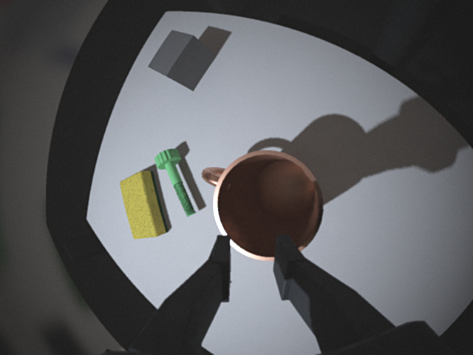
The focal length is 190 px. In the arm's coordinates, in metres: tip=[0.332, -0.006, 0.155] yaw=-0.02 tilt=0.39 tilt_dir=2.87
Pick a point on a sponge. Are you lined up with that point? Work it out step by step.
Sponge: pixel (143, 205)
Spot straight below the gripper: (284, 208)
Gap right in the picture ~ -0.216 m
Gap up in the picture ~ -0.012 m
Picture right, in the arm's axes = (cos(yaw), sin(yaw)) = (cos(-0.02), sin(-0.02)) = (1.000, -0.020)
Picture up, in the arm's axes = (-sin(yaw), cos(yaw)) = (0.020, 1.000)
Move = gap right * picture right + gap up * picture up = -0.216 * (1.000, -0.020) + (-0.012) * (0.020, 1.000) = (-0.216, -0.008) m
Target = tip + move = (0.332, -0.006) + (-0.216, -0.008) = (0.116, -0.014) m
Distance to move = sqrt((-0.216)**2 + (-0.008)**2) = 0.216 m
Lined up (within 0.02 m)? 0.216 >= 0.02, so no
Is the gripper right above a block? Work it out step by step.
Block: pixel (182, 59)
Spot straight below the gripper: (284, 208)
Gap right in the picture ~ -0.121 m
Gap up in the picture ~ 0.195 m
Picture right, in the arm's axes = (cos(yaw), sin(yaw)) = (cos(-0.02), sin(-0.02)) = (1.000, -0.020)
Picture up, in the arm's axes = (-sin(yaw), cos(yaw)) = (0.020, 1.000)
Move = gap right * picture right + gap up * picture up = -0.121 * (1.000, -0.020) + 0.195 * (0.020, 1.000) = (-0.117, 0.197) m
Target = tip + move = (0.332, -0.006) + (-0.117, 0.197) = (0.215, 0.191) m
Distance to move = sqrt((-0.117)**2 + 0.197**2) = 0.229 m
Lined up (within 0.02 m)? 0.229 >= 0.02, so no
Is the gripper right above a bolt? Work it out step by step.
Bolt: pixel (168, 163)
Spot straight below the gripper: (284, 208)
Gap right in the picture ~ -0.160 m
Gap up in the picture ~ 0.056 m
Picture right, in the arm's axes = (cos(yaw), sin(yaw)) = (cos(-0.02), sin(-0.02)) = (1.000, -0.020)
Picture up, in the arm's axes = (-sin(yaw), cos(yaw)) = (0.020, 1.000)
Move = gap right * picture right + gap up * picture up = -0.160 * (1.000, -0.020) + 0.056 * (0.020, 1.000) = (-0.159, 0.059) m
Target = tip + move = (0.332, -0.006) + (-0.159, 0.059) = (0.173, 0.053) m
Distance to move = sqrt((-0.159)**2 + 0.059**2) = 0.170 m
Lined up (within 0.02 m)? 0.170 >= 0.02, so no
